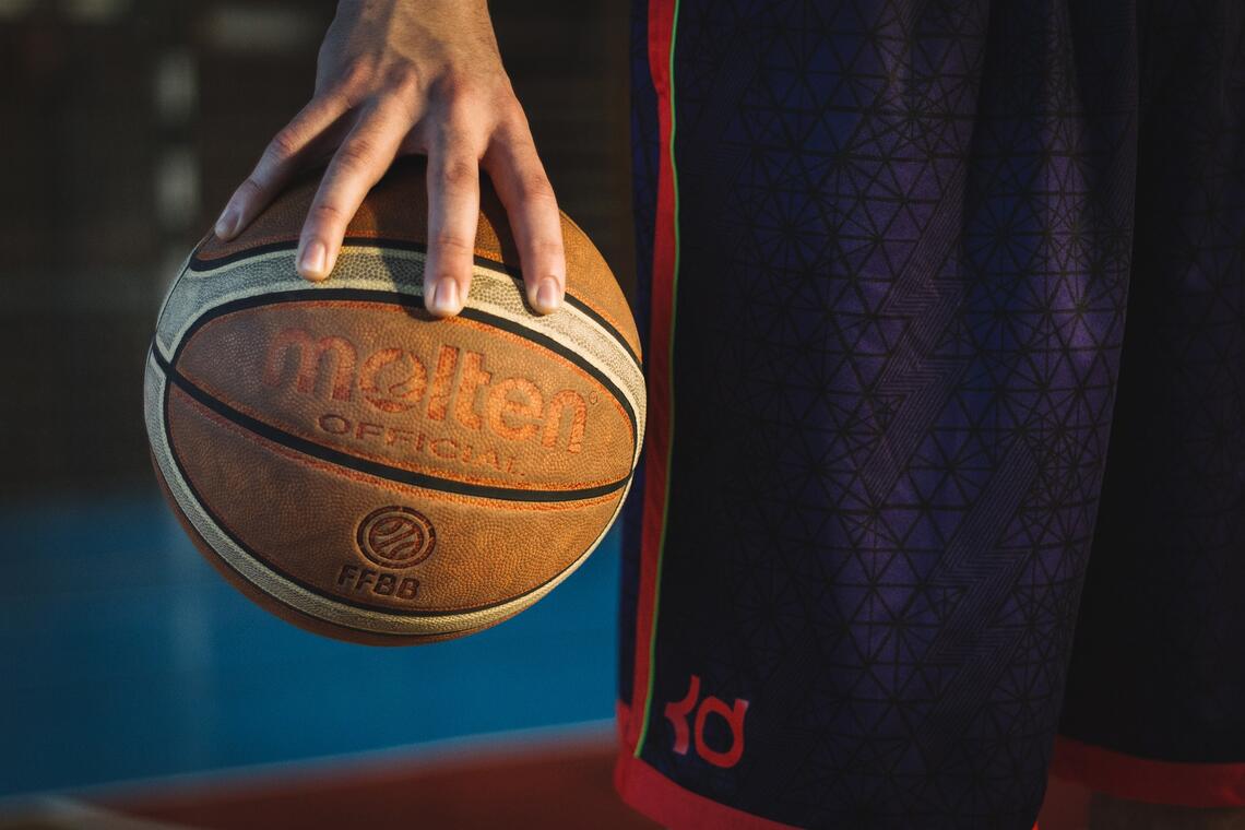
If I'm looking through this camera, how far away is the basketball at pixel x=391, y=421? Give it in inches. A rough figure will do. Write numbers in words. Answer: thirty-eight inches
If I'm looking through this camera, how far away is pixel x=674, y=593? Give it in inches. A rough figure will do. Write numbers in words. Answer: forty-three inches
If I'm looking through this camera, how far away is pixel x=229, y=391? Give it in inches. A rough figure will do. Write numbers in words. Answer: thirty-nine inches
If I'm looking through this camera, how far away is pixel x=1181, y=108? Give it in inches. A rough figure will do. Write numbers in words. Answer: forty-two inches
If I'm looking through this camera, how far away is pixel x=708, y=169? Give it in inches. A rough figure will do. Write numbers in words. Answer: forty-one inches
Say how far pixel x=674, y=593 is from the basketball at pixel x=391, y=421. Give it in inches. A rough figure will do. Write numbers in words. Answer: eight inches
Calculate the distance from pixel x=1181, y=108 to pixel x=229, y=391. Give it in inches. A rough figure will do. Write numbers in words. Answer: twenty inches
